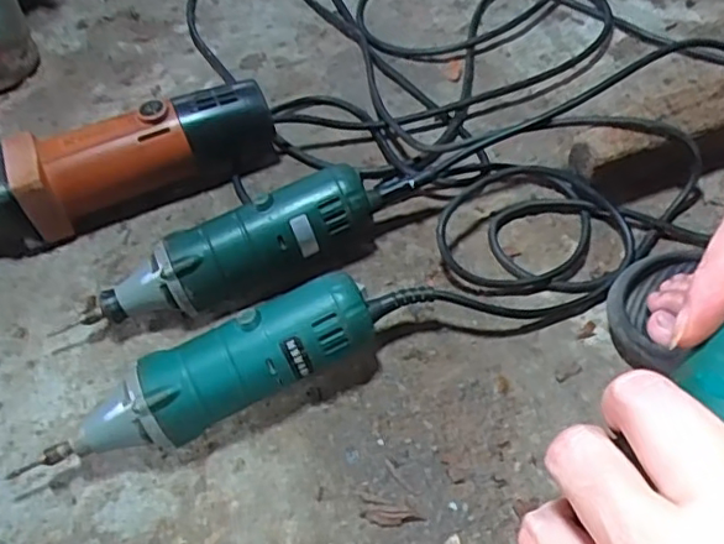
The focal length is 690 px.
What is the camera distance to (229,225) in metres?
0.47

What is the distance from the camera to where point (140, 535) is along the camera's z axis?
1.337ft

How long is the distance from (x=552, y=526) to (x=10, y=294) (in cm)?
45.0

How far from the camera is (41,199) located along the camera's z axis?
49.8 centimetres

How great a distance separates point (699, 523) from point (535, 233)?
1.254ft

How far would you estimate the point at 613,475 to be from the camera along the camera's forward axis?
0.583 ft

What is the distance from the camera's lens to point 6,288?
51.6 centimetres

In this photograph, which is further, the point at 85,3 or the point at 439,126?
the point at 85,3

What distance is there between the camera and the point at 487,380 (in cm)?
45.1

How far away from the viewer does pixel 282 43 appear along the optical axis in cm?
67.3

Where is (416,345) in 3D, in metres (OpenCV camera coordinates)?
(0.037, 0.050, 0.468)

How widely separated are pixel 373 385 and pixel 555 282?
153 millimetres

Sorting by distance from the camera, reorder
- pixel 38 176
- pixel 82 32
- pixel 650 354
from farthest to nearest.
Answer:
pixel 82 32 > pixel 38 176 > pixel 650 354

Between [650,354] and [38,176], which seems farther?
[38,176]

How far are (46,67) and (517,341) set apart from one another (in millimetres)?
524

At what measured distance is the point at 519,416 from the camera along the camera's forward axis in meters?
0.44

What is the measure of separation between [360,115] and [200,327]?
23.5 centimetres

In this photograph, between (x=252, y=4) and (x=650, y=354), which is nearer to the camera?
(x=650, y=354)

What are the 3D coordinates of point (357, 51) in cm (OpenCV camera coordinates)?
(-0.4, -20.9, 65.6)

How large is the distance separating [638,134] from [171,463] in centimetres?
39.0

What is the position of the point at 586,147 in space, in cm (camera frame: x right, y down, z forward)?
(16.2, -9.0, 50.0)

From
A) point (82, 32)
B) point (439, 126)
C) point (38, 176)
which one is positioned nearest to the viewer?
point (38, 176)

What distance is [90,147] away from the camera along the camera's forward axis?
509mm
